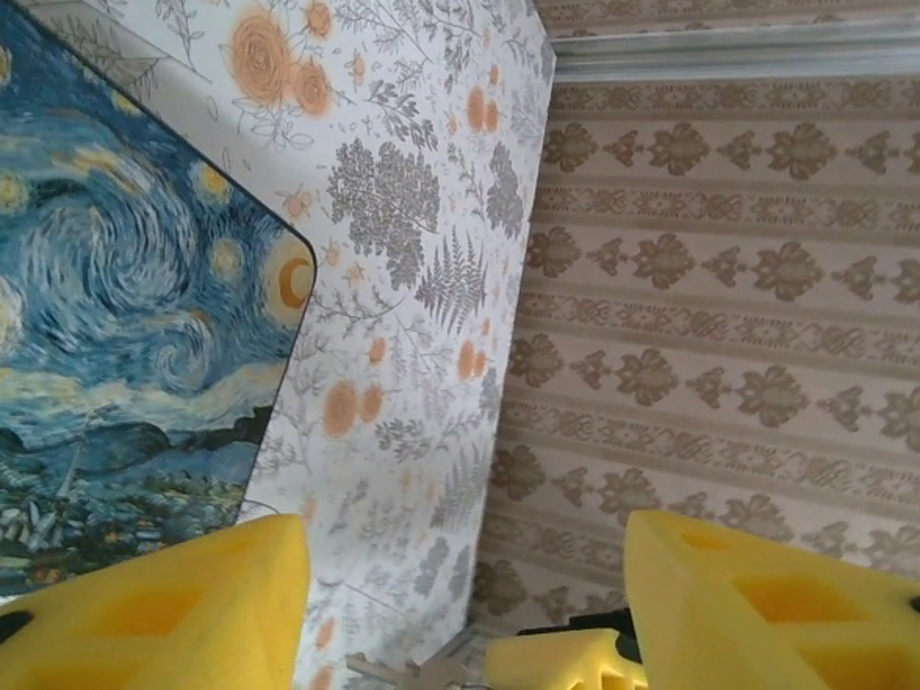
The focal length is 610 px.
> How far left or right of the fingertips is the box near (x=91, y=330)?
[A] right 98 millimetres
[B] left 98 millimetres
[B]
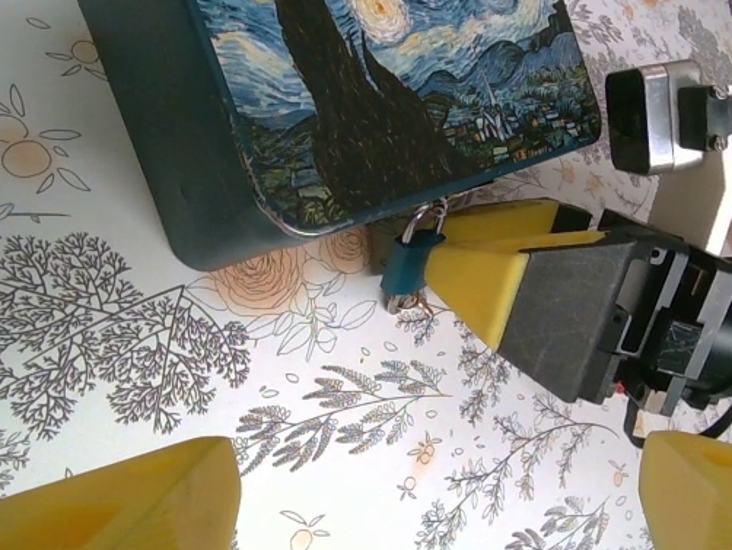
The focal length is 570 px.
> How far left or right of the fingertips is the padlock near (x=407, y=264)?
Left 11 millimetres.
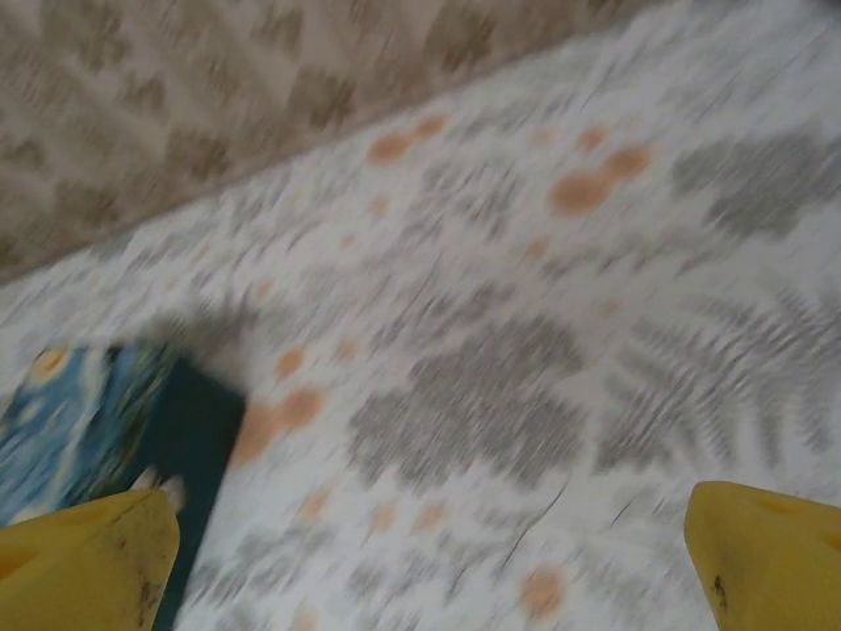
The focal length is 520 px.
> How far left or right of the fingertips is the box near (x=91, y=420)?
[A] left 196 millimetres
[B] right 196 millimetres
[A]
